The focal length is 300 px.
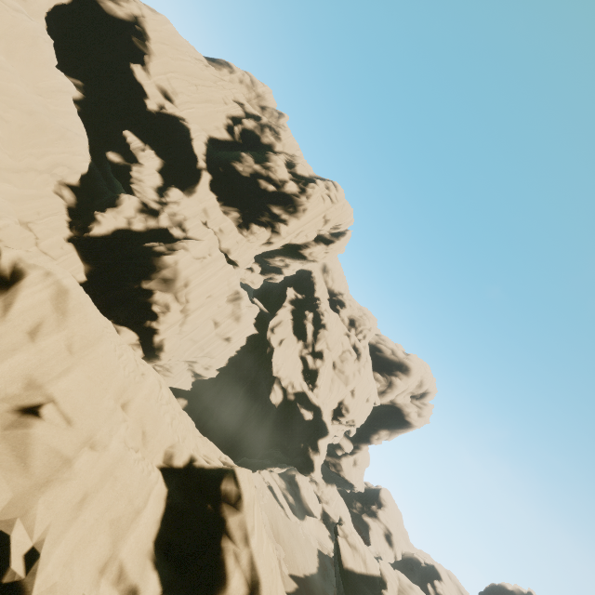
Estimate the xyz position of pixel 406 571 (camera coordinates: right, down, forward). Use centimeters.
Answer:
(2412, 6045, 6569)

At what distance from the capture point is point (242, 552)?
266 inches

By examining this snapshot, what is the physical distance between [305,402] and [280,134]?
39788 mm

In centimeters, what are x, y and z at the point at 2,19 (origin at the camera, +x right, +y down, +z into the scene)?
(-2070, -1952, 2086)

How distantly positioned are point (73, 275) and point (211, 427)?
23.9m

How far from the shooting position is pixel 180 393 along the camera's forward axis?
125 ft

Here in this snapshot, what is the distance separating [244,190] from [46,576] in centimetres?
3707

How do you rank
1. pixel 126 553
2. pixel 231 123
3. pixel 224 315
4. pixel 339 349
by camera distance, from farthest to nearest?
pixel 339 349
pixel 231 123
pixel 224 315
pixel 126 553

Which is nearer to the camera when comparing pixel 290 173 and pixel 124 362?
pixel 124 362

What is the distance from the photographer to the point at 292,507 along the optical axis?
6619cm

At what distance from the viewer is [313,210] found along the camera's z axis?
3881cm

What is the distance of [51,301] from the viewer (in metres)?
7.20

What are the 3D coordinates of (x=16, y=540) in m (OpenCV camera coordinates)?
(-4.70, 4.07, 4.98)

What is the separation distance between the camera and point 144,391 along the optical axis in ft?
28.1

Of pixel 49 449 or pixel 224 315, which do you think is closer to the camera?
pixel 49 449

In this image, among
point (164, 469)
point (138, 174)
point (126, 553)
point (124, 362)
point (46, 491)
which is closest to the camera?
point (46, 491)

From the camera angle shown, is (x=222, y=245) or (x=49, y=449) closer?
(x=49, y=449)

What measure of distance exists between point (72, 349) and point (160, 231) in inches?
1033

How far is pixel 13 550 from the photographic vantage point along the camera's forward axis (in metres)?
4.89

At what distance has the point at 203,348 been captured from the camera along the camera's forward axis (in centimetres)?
3709

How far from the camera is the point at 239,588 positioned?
639 centimetres

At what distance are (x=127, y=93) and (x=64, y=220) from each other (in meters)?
18.4

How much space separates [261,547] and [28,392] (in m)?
6.42
